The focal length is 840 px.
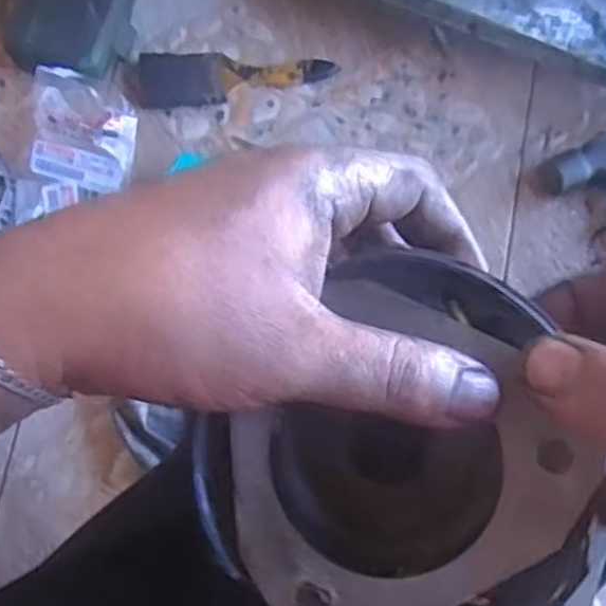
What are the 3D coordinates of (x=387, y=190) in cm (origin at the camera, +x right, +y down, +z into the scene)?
(2.3, -3.2, 24.3)

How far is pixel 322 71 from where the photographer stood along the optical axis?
0.84 meters

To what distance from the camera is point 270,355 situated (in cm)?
20.2

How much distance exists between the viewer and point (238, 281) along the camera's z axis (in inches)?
8.03

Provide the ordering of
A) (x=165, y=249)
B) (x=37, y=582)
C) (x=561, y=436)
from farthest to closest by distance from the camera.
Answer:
(x=37, y=582) → (x=561, y=436) → (x=165, y=249)

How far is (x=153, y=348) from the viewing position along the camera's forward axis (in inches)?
7.81

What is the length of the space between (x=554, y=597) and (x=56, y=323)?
0.495 feet

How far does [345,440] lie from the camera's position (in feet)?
0.92

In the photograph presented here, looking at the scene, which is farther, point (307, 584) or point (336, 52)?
point (336, 52)

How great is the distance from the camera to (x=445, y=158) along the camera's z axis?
0.84 m

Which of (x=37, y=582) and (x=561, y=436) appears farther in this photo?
(x=37, y=582)

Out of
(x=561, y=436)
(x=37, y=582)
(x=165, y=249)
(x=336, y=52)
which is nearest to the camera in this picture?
(x=165, y=249)

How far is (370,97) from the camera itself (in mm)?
839

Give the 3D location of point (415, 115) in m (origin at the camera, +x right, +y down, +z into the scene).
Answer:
(0.106, -0.181, 0.841)

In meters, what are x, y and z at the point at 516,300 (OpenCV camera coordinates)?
(0.057, 0.000, 0.235)

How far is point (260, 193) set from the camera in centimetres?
21.4

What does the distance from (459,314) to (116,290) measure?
98 mm

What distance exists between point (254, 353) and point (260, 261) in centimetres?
2.3

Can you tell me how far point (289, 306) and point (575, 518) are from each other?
0.316 ft

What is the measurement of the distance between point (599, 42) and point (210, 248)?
743 millimetres

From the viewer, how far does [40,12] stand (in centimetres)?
75.7

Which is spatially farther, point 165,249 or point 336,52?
point 336,52

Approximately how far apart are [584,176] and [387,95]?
0.652 ft
